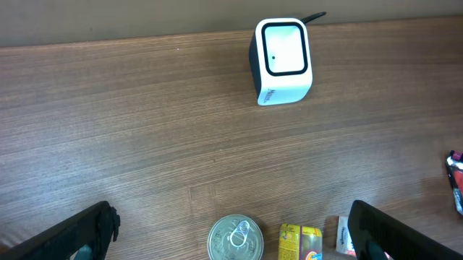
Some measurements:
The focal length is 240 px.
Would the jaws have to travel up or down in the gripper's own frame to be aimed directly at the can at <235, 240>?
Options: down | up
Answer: down
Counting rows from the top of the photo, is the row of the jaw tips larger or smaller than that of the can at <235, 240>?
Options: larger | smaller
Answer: smaller
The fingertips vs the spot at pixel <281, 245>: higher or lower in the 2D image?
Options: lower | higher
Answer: higher
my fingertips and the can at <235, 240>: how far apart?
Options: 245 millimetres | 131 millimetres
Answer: 245 millimetres
